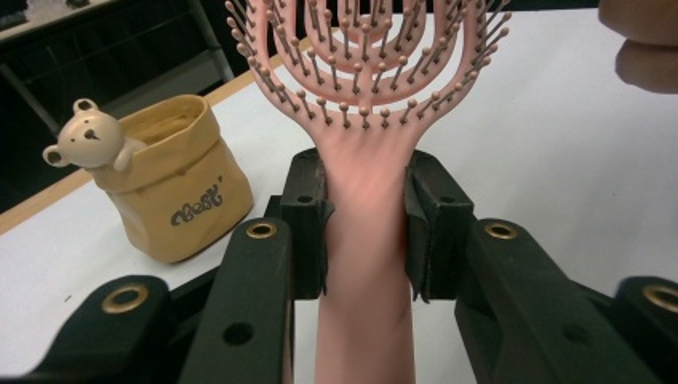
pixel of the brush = x=363, y=120
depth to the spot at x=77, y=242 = 27 cm.
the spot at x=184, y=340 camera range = 6 cm.
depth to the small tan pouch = 19 cm.
